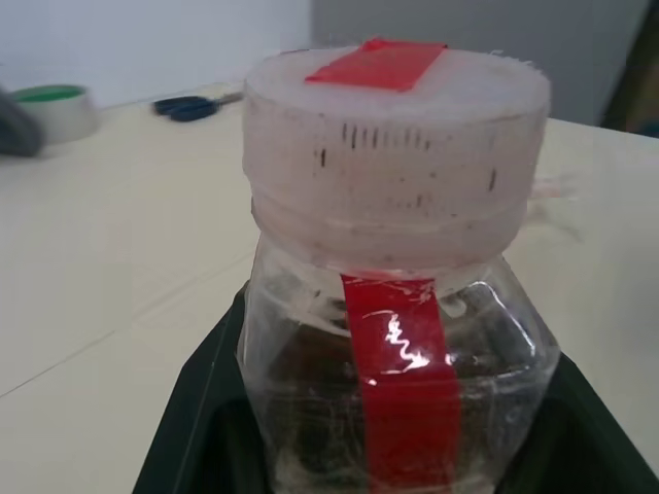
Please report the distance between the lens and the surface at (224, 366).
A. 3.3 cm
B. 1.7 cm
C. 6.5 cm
C
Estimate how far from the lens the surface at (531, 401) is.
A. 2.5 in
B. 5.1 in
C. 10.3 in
A
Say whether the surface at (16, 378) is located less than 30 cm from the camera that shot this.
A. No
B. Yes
B
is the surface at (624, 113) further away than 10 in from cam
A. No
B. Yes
B
